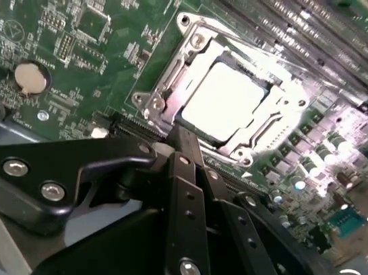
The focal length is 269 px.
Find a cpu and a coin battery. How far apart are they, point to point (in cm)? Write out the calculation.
Cpu: pixel (223, 101), depth ≈ 17.1 cm
Coin battery: pixel (31, 76), depth ≈ 16.9 cm
Gap across the image ≈ 12.3 cm
Depth gap = 17.1 - 16.9 = 0.2 cm
Straight-line distance = sqrt(gap across the image^2 + depth gap^2) = sqrt(12.3^2 + 0.2^2) = 12.3 cm
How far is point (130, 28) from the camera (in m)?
0.16
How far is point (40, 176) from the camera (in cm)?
7.4
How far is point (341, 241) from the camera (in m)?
0.23
